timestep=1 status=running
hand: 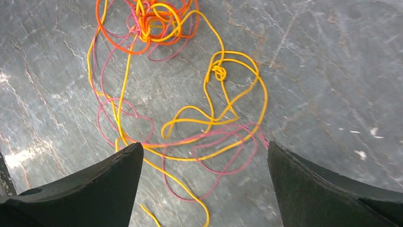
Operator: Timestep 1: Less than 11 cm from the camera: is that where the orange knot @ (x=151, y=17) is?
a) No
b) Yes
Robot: a) No
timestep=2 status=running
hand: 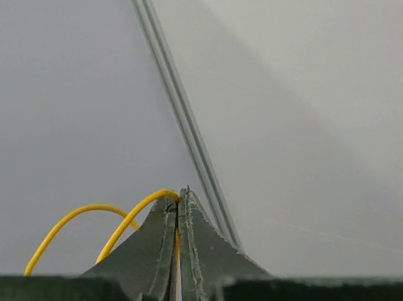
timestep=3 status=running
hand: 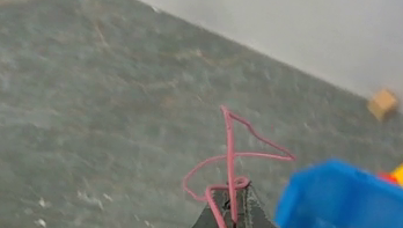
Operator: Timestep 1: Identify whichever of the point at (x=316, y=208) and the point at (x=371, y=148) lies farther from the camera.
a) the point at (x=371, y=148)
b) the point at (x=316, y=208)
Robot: a) the point at (x=371, y=148)
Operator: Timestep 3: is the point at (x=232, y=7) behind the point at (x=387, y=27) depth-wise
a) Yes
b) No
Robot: a) Yes
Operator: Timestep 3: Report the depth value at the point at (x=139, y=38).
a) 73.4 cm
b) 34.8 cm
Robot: a) 73.4 cm
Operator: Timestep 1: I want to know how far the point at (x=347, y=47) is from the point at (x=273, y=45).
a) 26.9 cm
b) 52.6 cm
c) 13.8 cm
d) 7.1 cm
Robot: d) 7.1 cm
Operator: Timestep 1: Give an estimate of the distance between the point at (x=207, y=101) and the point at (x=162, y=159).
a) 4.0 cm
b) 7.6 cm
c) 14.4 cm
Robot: b) 7.6 cm
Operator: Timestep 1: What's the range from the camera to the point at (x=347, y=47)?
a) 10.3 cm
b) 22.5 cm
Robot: b) 22.5 cm
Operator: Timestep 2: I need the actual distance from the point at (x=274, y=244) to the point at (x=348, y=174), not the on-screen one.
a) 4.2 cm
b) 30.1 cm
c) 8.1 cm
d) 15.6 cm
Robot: b) 30.1 cm
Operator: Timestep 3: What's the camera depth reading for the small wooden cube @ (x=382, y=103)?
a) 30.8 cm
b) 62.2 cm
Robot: b) 62.2 cm
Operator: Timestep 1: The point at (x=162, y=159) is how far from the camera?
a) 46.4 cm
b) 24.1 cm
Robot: b) 24.1 cm
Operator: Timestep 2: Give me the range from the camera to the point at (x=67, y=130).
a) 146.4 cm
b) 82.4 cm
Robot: b) 82.4 cm
